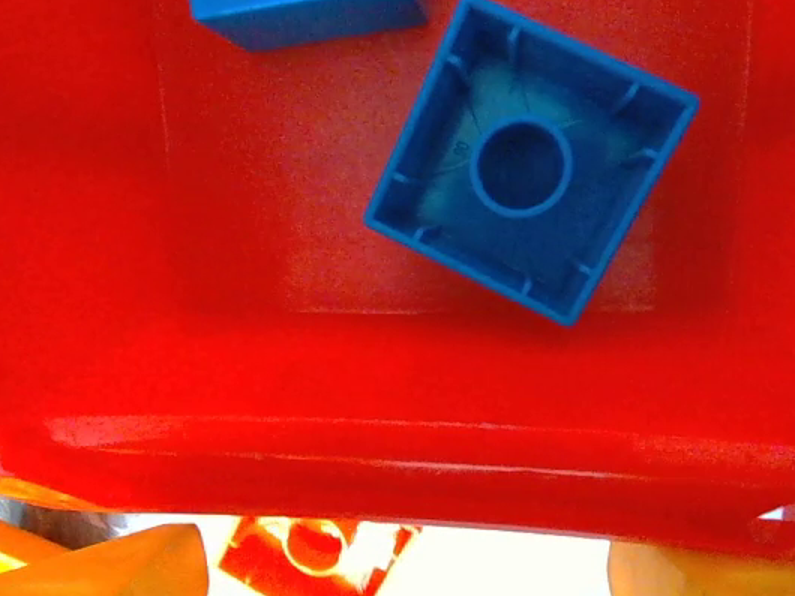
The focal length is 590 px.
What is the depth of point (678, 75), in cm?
9.3
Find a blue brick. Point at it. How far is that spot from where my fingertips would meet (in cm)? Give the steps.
Where the fingertips would meet: pixel (407, 548), depth ~ 9.3 cm
Blue brick: pixel (264, 6), depth ~ 8.6 cm
Ahead = object depth - fingertip depth = 8.6 - 9.3 = -0.7 cm
Right of the fingertips ~ -2.1 cm
Down from the fingertips ~ -8.3 cm
Total distance = sqrt(ahead**2 + right**2 + down**2) = sqrt((-0.7)**2 + (-2.1)**2 + (-8.3)**2) = 8.6 cm
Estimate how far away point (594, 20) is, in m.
0.094
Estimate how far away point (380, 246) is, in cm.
10.8
